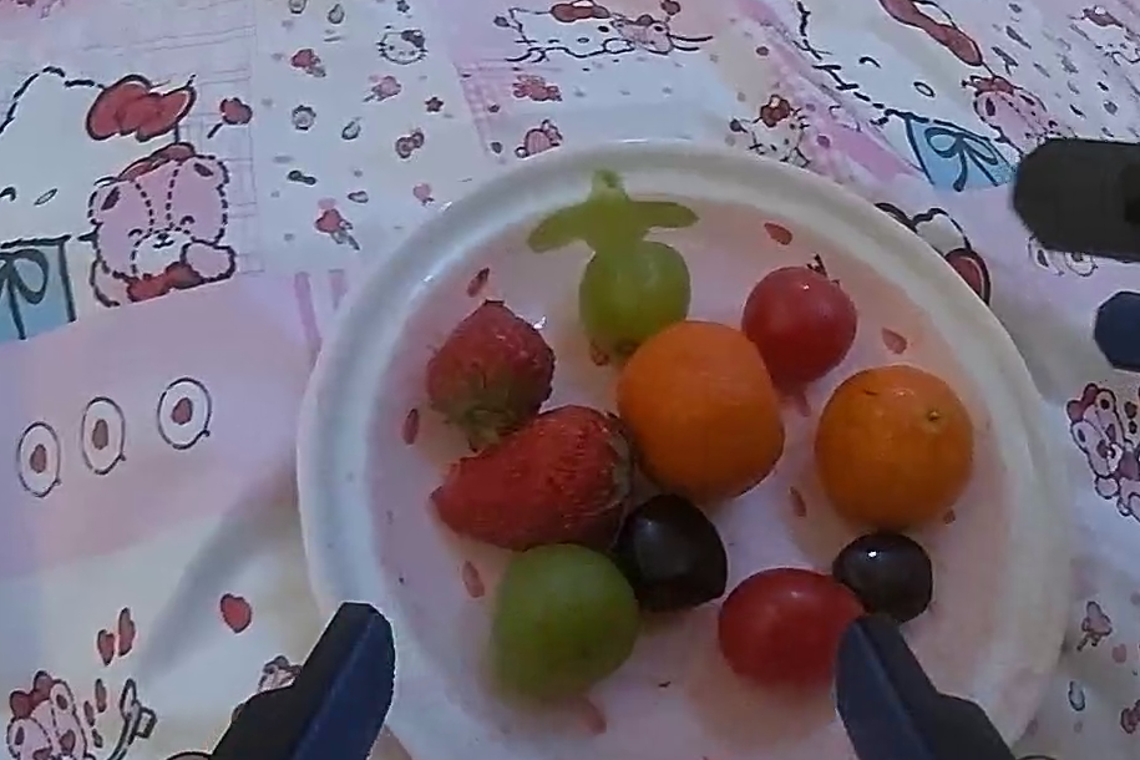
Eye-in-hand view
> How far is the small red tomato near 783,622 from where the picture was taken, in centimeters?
16.4
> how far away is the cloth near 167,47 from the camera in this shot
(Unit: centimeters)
22.2
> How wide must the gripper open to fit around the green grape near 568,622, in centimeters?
3.0
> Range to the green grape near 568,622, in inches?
5.9
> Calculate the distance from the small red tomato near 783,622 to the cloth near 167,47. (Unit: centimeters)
27.7
